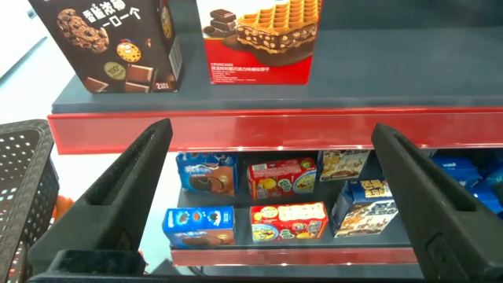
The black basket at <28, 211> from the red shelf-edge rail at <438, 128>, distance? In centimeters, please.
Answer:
Roughly 38.8 cm
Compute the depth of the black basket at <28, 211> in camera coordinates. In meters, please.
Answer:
Roughly 0.238 m
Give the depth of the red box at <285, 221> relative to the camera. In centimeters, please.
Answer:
Roughly 48.0 cm
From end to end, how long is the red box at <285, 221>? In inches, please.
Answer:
Roughly 5.6 in
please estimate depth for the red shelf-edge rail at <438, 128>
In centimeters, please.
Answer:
Roughly 23.3 cm
